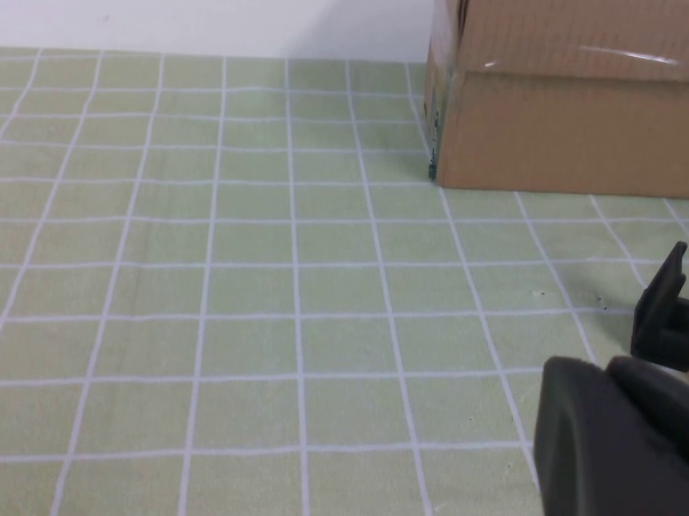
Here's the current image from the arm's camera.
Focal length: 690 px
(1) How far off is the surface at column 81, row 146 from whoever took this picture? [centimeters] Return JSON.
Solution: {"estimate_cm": 46.4}
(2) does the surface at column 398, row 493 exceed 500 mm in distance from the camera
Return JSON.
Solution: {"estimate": false}
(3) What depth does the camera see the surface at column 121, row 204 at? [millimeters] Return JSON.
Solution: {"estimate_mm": 420}
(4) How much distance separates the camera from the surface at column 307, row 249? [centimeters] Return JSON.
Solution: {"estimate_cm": 40.1}
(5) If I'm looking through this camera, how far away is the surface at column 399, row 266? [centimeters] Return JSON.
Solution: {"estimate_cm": 39.5}
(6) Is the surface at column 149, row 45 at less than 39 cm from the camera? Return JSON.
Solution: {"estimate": false}
